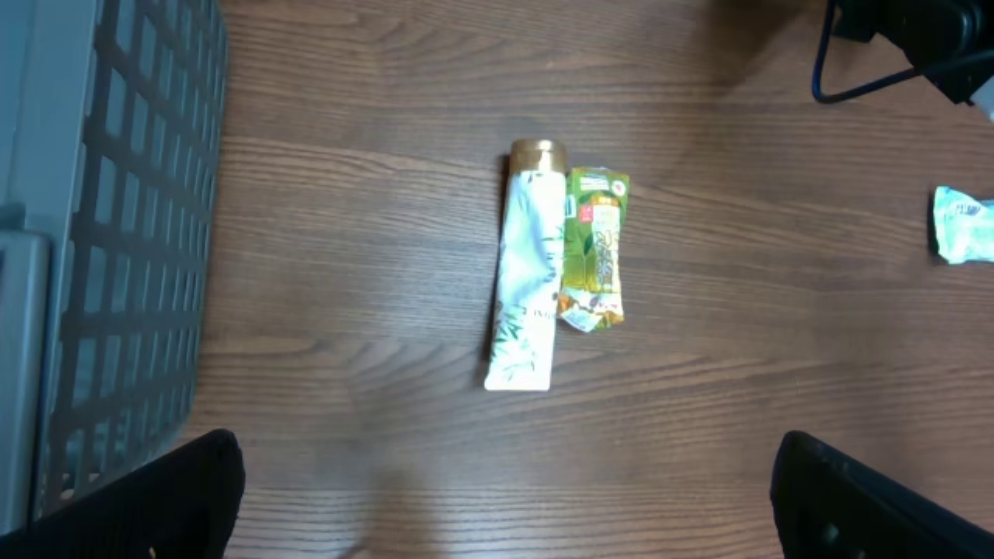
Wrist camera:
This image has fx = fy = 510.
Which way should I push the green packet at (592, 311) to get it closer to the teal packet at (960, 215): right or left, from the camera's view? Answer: Right
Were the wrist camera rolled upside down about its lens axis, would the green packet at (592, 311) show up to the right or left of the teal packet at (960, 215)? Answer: Right
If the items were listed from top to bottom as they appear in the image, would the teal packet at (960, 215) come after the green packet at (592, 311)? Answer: No
